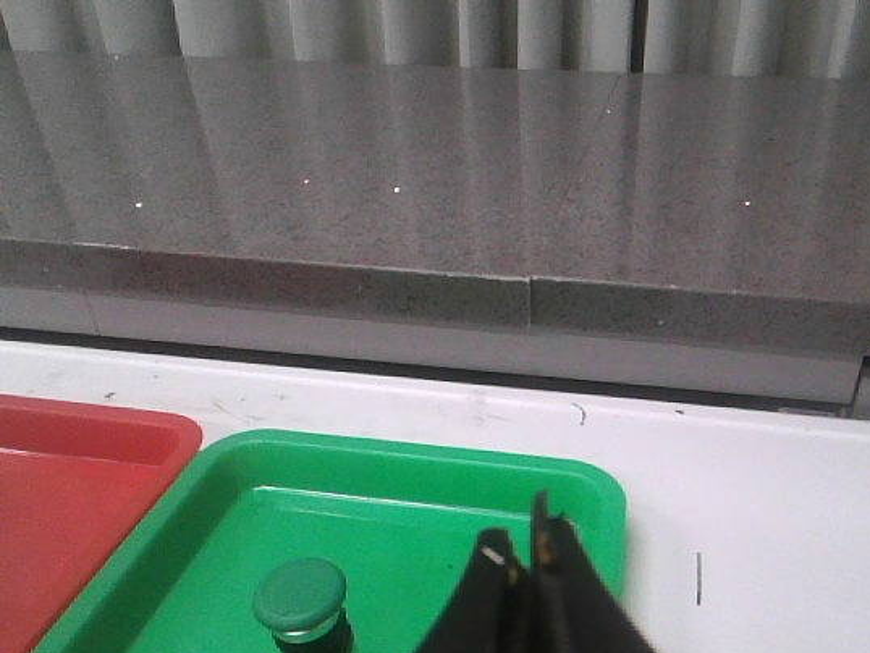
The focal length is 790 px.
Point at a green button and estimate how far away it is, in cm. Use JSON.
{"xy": [299, 594], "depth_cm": 32.9}
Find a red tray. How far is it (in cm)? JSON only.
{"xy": [84, 467], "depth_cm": 51.8}
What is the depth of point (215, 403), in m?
0.586
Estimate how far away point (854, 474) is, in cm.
51.0
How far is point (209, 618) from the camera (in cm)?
41.3
